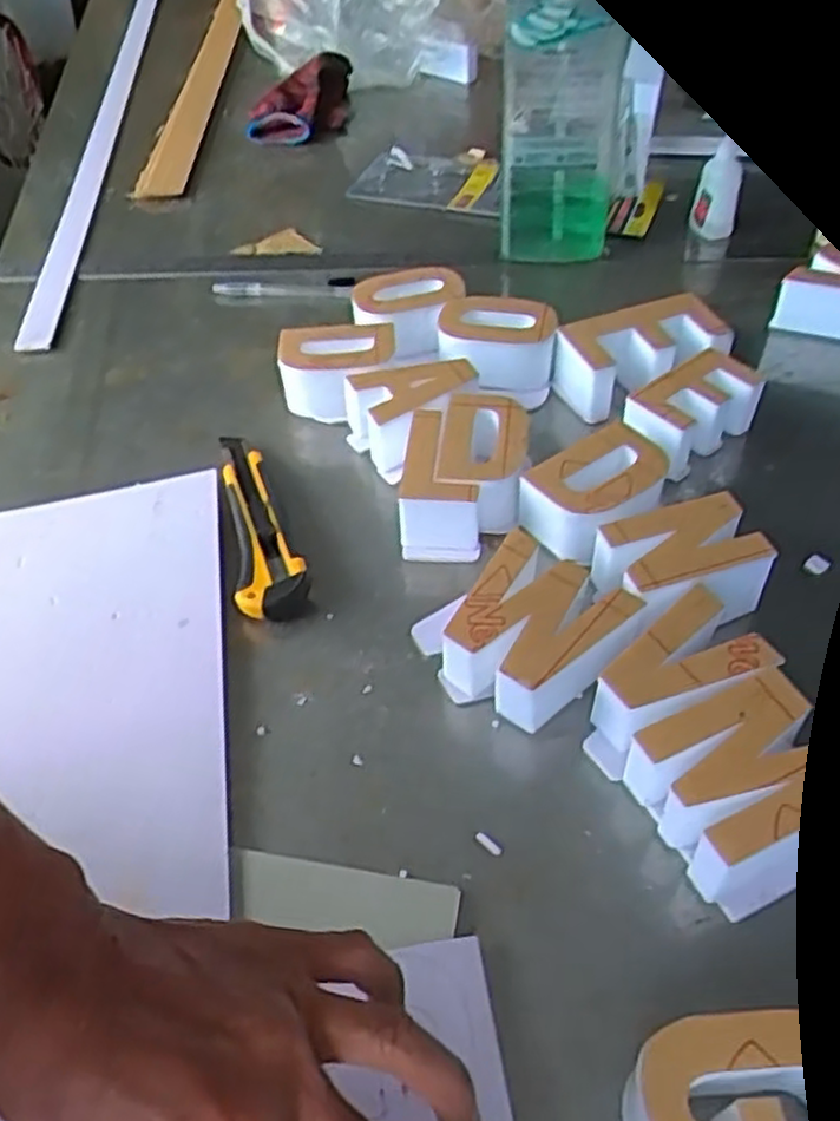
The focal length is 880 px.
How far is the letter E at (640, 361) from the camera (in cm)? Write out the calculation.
Endpoints: (553, 391), (709, 307)
Actual size ~ 13.1 cm
Size in pixels = sqrt((709 - 553)**2 + (391 - 307)**2) = 177 px
Depth = focal length * actual size / size in pixels = 880 * 13.1 / 177 = 65.1 cm
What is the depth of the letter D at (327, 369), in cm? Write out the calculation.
Endpoints: (277, 357), (392, 357)
Actual size ~ 8.3 cm
Size in pixels = 392 - 277 = 115 px
Depth = focal length * actual size / size in pixels = 880 * 8.3 / 115 = 63.5 cm
